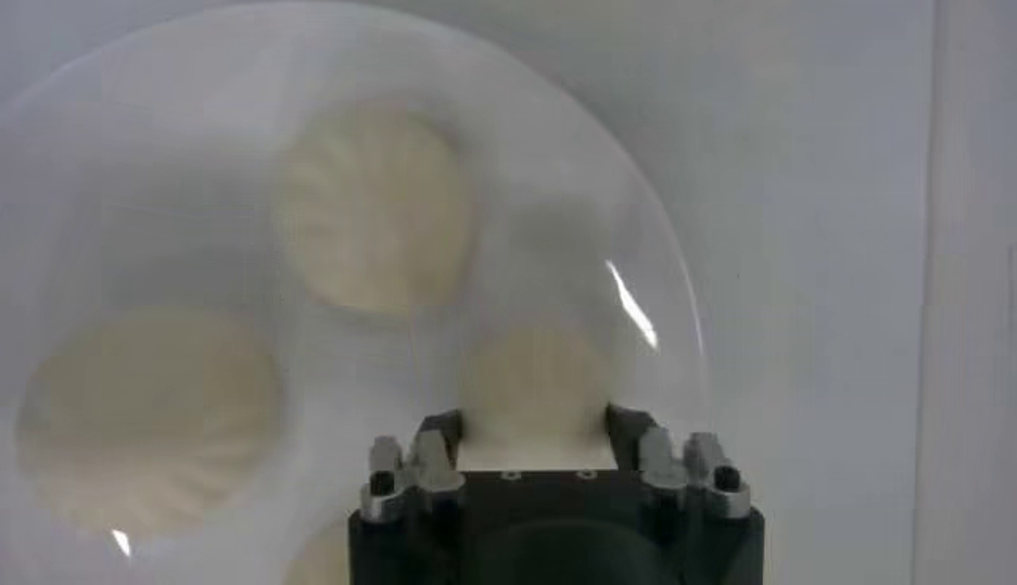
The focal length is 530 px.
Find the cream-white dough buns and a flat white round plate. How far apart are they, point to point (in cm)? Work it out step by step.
Cream-white dough buns: at (375, 204), depth ≈ 22.4 cm
Flat white round plate: at (644, 271), depth ≈ 25.2 cm
Difference in the image plane ≈ 12.5 cm
Depth difference = 25.2 − 22.4 = 2.8 cm
Straight-line distance = √(difference in the image plane² + depth difference²) = √(12.5² + 2.8²) = 12.8 cm
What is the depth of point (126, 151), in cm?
18.9
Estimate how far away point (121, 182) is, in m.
0.190
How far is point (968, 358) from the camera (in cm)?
34.1
